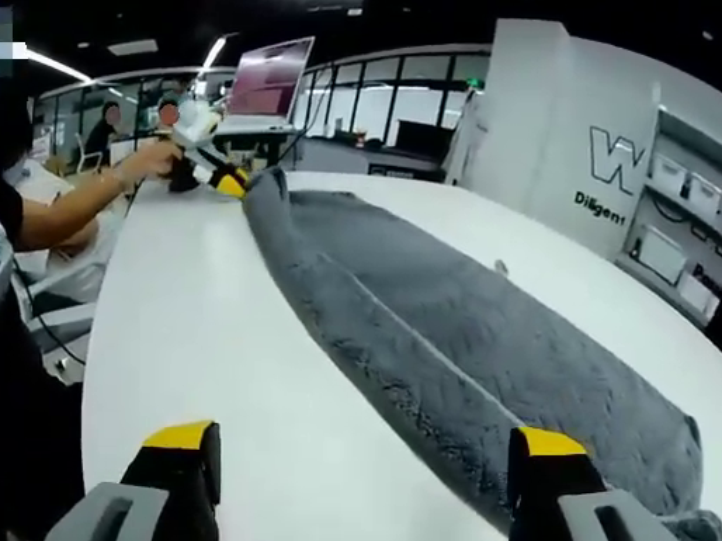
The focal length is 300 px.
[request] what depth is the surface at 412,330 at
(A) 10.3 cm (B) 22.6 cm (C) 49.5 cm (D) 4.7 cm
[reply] (B)
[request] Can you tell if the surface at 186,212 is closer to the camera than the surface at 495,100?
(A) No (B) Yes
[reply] (B)
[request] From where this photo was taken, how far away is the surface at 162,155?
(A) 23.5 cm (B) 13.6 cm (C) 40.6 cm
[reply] (C)
